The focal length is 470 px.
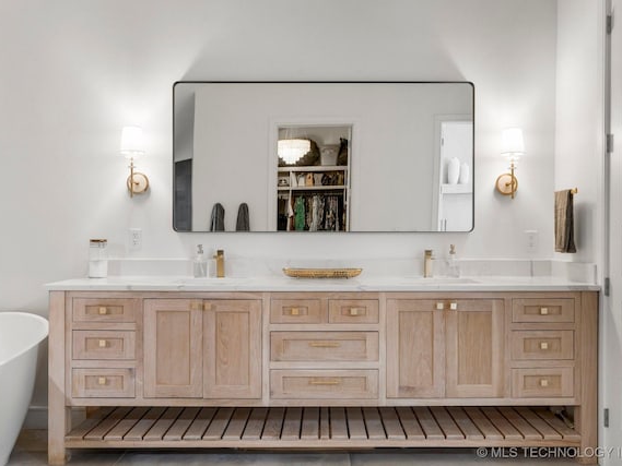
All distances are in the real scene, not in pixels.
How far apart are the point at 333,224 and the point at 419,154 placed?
64cm

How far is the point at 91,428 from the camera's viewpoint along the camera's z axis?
2.36m

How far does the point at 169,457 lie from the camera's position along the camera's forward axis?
7.76 feet

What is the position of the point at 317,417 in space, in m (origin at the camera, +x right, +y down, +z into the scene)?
(0.04, 0.96, 2.44)

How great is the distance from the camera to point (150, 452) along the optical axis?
2.44m

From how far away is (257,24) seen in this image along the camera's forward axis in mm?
2773

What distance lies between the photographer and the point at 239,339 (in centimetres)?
227

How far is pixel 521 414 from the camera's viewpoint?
246 centimetres

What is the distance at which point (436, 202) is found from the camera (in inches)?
107

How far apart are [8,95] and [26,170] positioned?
0.45 m

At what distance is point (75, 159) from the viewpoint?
278cm

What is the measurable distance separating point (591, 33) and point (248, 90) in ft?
6.02

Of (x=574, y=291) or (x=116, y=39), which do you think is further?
(x=116, y=39)

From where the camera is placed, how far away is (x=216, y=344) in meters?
2.28

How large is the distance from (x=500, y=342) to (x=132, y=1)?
2758 millimetres

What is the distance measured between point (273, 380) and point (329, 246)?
85cm

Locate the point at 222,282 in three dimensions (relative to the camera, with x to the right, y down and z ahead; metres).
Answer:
(-0.45, 0.25, 2.45)

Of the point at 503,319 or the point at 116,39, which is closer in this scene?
the point at 503,319

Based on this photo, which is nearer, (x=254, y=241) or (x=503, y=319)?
(x=503, y=319)

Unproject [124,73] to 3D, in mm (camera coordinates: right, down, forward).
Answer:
(-1089, -931, 2790)

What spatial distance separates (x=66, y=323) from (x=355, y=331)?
138 centimetres
